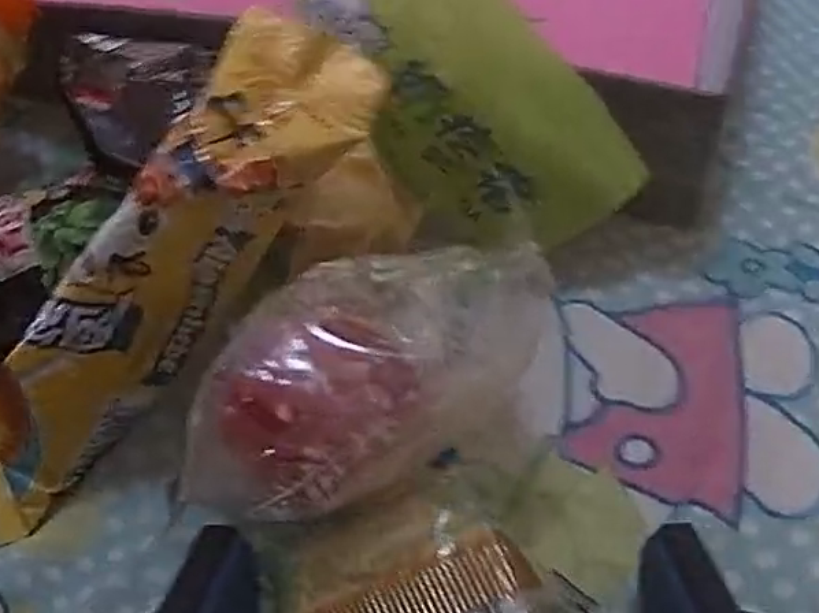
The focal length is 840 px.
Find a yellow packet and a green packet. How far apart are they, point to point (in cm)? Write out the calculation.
Yellow packet: pixel (291, 99), depth ≈ 13.2 cm
Green packet: pixel (496, 130), depth ≈ 15.4 cm
Gap across the image ≈ 3.4 cm
Depth gap = 15.4 − 13.2 = 2.2 cm
Straight-line distance = √(gap across the image² + depth gap²) = √(3.4² + 2.2²) = 4.0 cm
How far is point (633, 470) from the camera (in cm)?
14.5
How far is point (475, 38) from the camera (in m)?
0.15
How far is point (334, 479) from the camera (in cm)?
12.1
